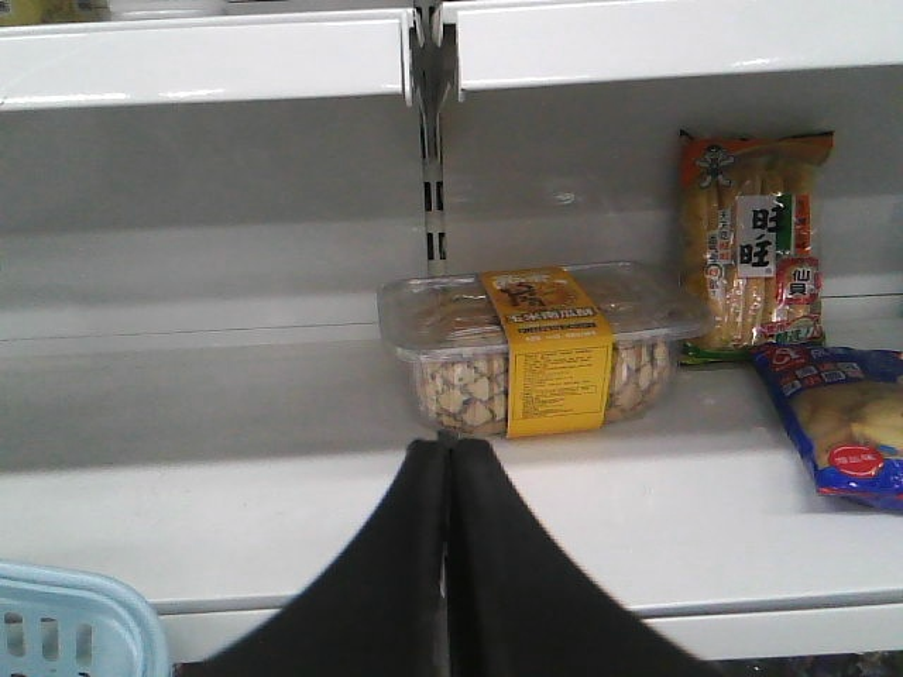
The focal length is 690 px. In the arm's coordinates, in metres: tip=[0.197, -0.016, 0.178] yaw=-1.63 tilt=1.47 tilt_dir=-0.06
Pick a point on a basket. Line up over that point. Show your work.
Basket: pixel (74, 624)
Where the gripper would land: below the picture
Gap right in the picture ≈ -0.186 m
Gap up in the picture ≈ 0.141 m
Picture right, in the arm's axes = (cos(yaw), sin(yaw)) = (cos(-1.63), sin(-1.63)) = (-0.059, -0.998)
Picture up, in the arm's axes = (-sin(yaw), cos(yaw)) = (0.998, -0.059)
Move = gap right · picture right + gap up · picture up = -0.186 · (-0.059, -0.998) + 0.141 · (0.998, -0.059) = (0.152, 0.177) m
Target = tip + move = (0.197, -0.016) + (0.152, 0.177) = (0.349, 0.161) m
Distance to move = √(0.152² + 0.177²) = 0.233 m
Lined up to begin with (within 0.02 m)? 0.233 ≥ 0.02, so no
